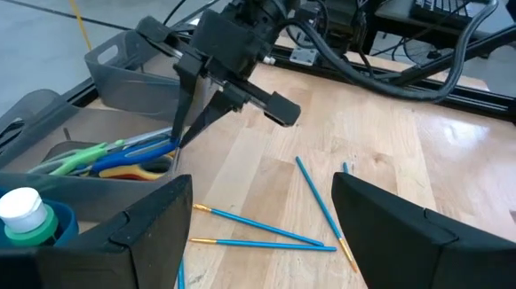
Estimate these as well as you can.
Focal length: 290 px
Q1. If a robot wrongly reported which side of the blue shaft at (230, 216) the scissors at (65, 161) is on, what did it report, left or right?
A1. right

Q2. Going from the top of the image toward the bottom, which do you get to later: the blue shaft at (230, 216) or the scissors at (65, 161)?
A2. the blue shaft

Q3. If the image were rotated 180 degrees, which side of the scissors at (65, 161) would the blue shaft at (230, 216) be on, right or left?
A3. left

